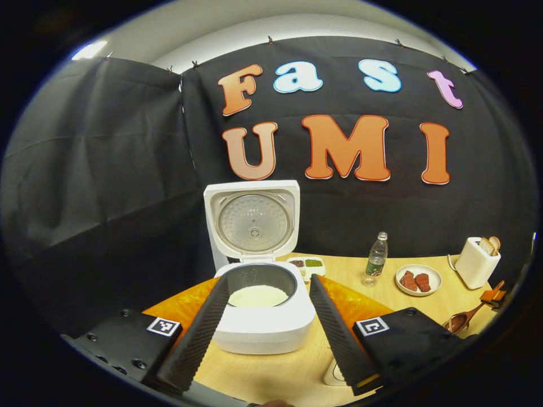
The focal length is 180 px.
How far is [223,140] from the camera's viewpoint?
3.031 feet

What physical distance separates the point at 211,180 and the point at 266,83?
0.694m

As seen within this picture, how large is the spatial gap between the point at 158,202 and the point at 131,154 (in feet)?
0.966

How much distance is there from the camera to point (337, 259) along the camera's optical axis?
0.717 metres

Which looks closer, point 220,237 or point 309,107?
point 220,237

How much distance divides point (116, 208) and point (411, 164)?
1.169 m

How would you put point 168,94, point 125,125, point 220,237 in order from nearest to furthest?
point 220,237
point 125,125
point 168,94

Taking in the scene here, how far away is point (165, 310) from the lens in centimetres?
7.7

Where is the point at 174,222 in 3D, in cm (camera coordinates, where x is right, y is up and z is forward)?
(-50.2, -11.0, 83.6)

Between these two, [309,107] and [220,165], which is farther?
[220,165]

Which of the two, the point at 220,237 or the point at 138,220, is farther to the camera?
the point at 138,220

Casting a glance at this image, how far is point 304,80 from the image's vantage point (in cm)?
62.4

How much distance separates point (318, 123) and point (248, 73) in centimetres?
53.3

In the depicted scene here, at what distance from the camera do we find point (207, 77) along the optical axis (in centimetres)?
84.0

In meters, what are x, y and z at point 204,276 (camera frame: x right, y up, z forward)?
(-0.461, -0.571, 1.097)

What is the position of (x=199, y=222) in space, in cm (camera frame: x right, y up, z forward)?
(-44.0, -13.2, 104.4)

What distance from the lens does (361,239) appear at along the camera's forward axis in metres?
0.703

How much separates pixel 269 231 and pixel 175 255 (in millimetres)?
677

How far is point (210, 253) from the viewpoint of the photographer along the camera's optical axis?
116.3cm

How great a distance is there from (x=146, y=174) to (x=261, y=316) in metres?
0.795

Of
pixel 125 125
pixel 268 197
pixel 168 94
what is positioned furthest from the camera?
pixel 168 94

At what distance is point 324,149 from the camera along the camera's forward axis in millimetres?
678

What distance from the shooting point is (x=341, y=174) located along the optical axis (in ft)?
2.224
